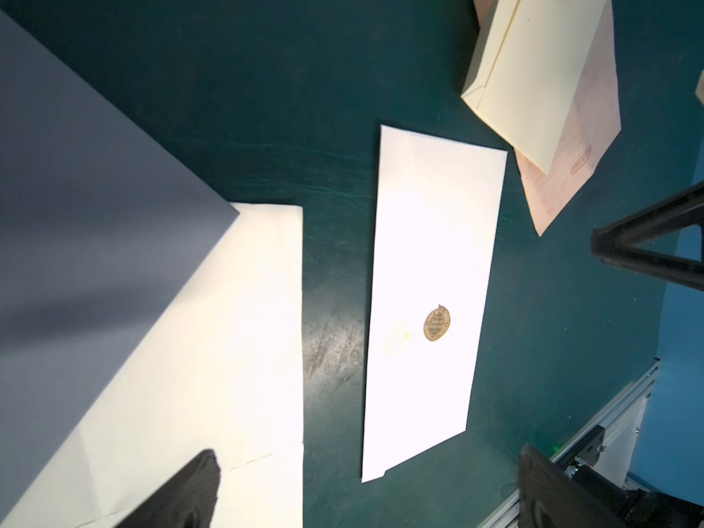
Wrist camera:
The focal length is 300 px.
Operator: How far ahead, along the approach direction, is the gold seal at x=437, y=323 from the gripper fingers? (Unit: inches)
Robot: 4.6 in.
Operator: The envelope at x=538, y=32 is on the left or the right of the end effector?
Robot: Right.
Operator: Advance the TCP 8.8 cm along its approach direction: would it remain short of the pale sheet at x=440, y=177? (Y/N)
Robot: Y.
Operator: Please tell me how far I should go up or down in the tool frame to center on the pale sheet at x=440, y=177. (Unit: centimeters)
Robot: Up 5.9 cm.
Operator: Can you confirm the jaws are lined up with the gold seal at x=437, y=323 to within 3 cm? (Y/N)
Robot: N.
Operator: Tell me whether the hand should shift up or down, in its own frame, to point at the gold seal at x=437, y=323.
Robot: Down.
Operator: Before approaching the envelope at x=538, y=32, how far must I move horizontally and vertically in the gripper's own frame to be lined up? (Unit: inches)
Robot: Right 4.4 in, up 5.4 in.
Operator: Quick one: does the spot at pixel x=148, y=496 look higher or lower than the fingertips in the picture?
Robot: Lower.
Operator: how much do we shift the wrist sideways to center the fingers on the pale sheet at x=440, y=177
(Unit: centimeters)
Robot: Right 4.5 cm.
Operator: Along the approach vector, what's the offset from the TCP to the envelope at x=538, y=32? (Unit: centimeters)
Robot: 18.1 cm.
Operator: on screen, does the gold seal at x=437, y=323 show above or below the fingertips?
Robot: Above.
